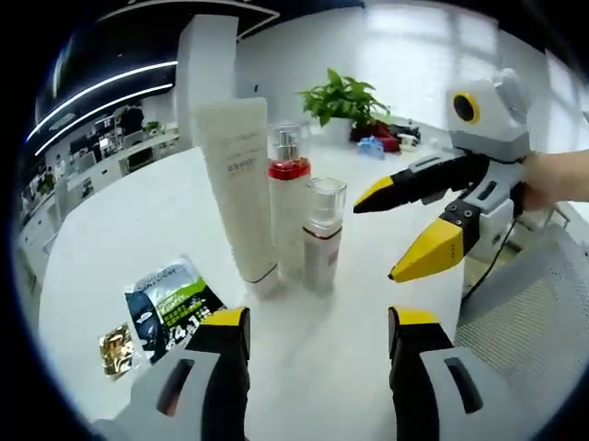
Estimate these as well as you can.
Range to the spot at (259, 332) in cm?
~16.5 cm.
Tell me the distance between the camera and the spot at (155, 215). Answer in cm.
~31.7 cm.
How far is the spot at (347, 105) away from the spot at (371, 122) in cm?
~19.8 cm.
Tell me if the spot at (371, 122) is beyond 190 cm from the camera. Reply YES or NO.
NO.
